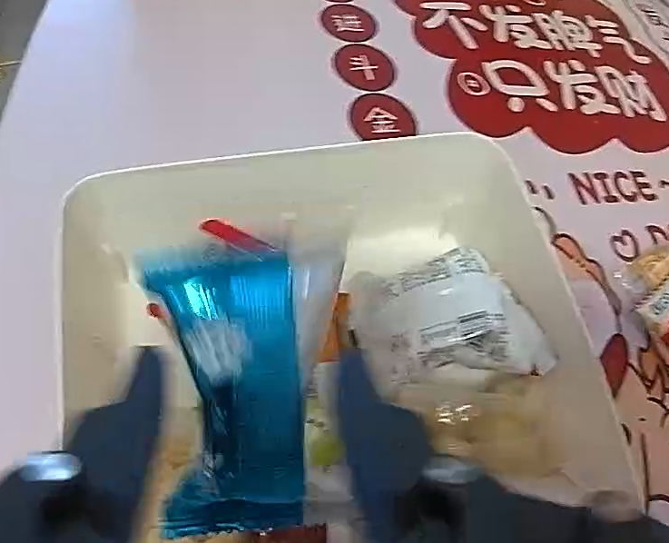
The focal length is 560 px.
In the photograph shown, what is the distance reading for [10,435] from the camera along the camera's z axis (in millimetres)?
263

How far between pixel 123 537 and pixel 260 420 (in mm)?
37

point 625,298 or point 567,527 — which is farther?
point 625,298

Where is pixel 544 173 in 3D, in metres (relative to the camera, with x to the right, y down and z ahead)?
(0.166, -0.072, 0.411)

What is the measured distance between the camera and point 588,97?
47.1 cm

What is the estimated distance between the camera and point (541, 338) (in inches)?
10.94

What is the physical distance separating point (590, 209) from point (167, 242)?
0.31m

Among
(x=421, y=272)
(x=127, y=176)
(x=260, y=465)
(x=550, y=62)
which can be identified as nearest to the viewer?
(x=260, y=465)

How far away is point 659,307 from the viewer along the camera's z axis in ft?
1.08

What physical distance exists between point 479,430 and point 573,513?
199 millimetres

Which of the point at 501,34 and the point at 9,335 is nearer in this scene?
the point at 9,335

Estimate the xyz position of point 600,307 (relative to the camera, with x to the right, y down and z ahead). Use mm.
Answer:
(186, 28, 357)

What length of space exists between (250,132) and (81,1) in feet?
0.84

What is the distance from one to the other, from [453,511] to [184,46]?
0.45m

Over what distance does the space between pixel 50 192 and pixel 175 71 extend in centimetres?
14.9

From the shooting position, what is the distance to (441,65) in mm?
462

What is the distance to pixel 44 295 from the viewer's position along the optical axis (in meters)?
0.31

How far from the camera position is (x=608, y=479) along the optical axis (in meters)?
0.23

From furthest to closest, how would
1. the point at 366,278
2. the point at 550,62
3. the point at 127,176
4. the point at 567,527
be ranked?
1. the point at 550,62
2. the point at 366,278
3. the point at 127,176
4. the point at 567,527

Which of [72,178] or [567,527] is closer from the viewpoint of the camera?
[567,527]

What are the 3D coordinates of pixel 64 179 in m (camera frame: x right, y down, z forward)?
(-0.187, -0.063, 0.354)

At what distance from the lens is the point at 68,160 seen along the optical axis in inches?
14.27

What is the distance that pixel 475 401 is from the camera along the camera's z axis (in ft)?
0.88
